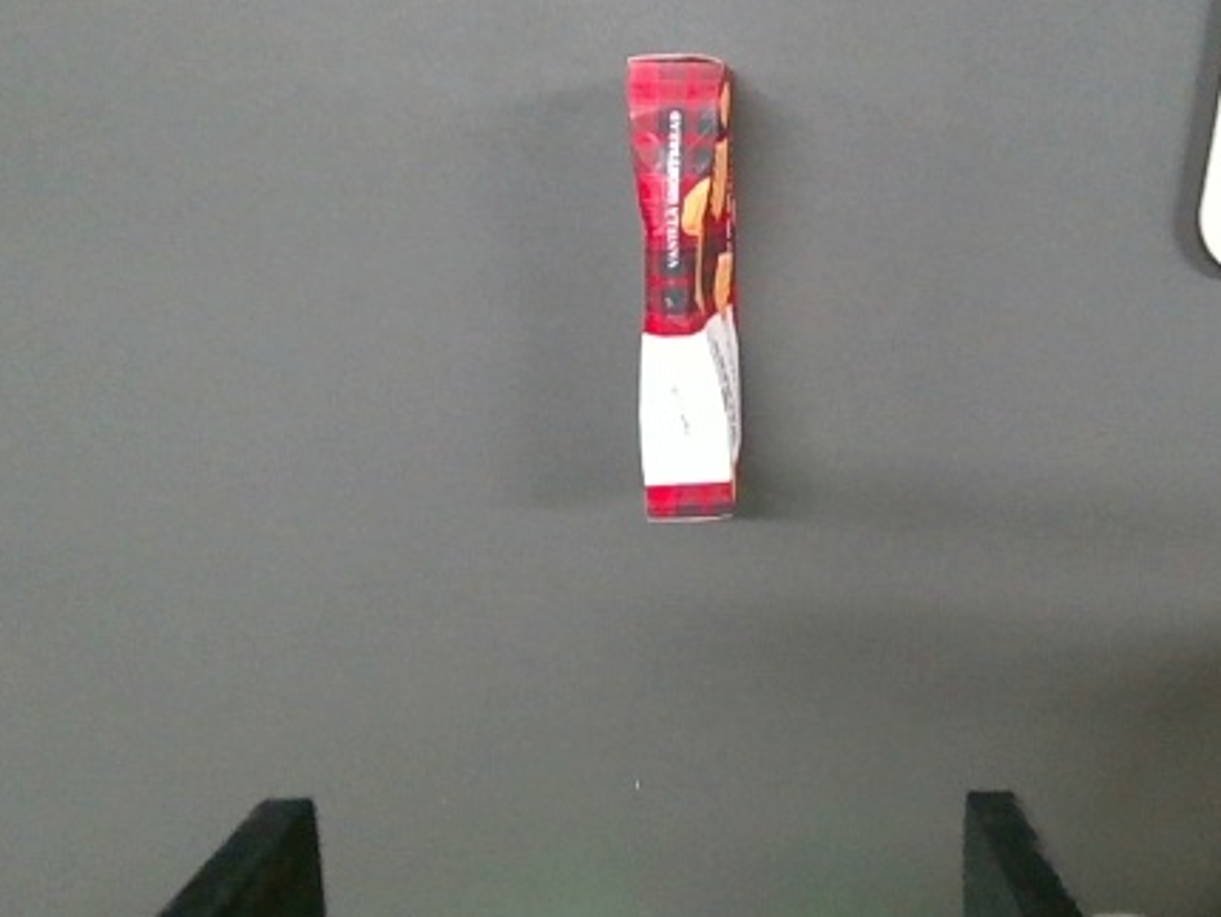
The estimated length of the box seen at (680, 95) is 20.8 centimeters.
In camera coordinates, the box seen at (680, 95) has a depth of 47.6 centimeters.
